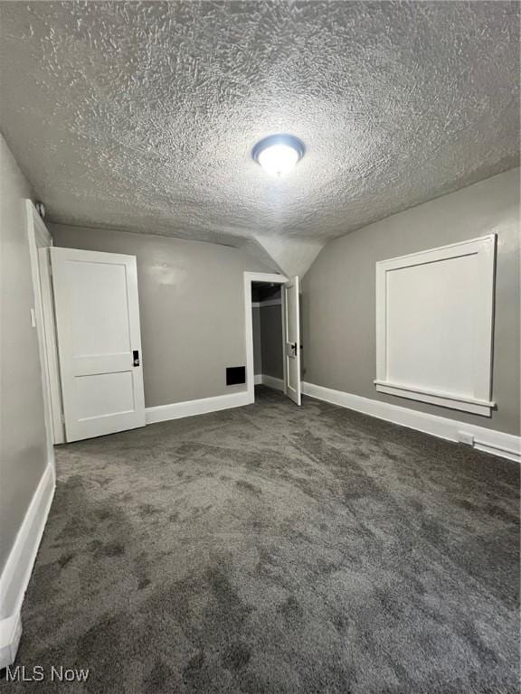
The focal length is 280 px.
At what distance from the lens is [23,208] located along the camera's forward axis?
1989mm

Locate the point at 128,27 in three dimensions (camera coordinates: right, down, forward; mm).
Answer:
(-516, -1252, 1086)

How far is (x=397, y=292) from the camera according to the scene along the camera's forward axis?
3.24 meters

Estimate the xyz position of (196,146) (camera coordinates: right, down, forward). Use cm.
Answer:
(-42, -133, 184)

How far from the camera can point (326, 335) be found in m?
4.31

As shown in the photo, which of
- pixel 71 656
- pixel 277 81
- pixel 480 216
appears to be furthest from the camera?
pixel 480 216

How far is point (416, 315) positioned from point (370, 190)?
4.62 ft

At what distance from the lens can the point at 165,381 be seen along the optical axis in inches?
149

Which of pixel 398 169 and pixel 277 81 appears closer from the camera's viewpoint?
pixel 277 81

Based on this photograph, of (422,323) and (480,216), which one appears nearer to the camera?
(480,216)

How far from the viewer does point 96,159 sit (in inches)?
76.7

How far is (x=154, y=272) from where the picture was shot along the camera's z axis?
364cm

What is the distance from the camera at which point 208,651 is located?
3.52ft

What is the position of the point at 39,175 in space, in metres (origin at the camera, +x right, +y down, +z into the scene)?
(-1.69, -1.31, 2.12)

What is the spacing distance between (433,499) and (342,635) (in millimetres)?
1220

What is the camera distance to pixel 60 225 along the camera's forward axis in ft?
10.3

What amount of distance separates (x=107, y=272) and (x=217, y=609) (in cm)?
321

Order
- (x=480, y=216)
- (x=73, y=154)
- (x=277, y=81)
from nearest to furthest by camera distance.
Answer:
(x=277, y=81), (x=73, y=154), (x=480, y=216)

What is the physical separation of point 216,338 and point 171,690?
3.44m

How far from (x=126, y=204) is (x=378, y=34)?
2.38 meters

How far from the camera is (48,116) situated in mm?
1526

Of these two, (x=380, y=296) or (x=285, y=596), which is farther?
(x=380, y=296)

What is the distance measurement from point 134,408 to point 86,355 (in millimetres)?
838
